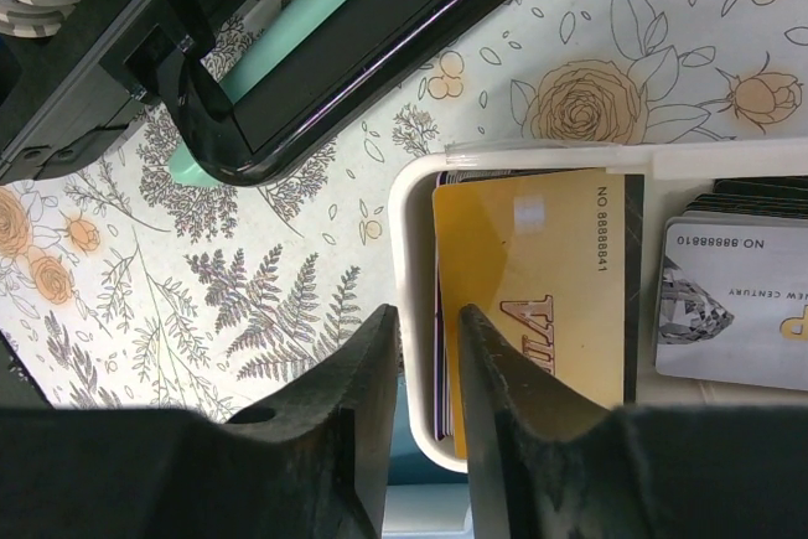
(1) In a right-to-left scan of the image, is the gold card at (532, 229) met after or before the midpoint? Return JSON.
Solution: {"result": "before"}
(2) If one sentence says the silver VIP card at (806, 309) is not left of centre and another says the silver VIP card at (806, 309) is not right of centre, which sentence is correct, the first or the second? Return JSON.
Solution: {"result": "the first"}
(3) If the robot grabbed at the view's centre and missed the white tray at (682, 167), which way should the next attempt move, left or right? Return JSON.
Solution: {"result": "right"}
(4) Passing an item from the spot of the gold card at (532, 229) to the spot of the silver VIP card at (806, 309), which image direction does it move: left or right? Return JSON.
Solution: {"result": "right"}
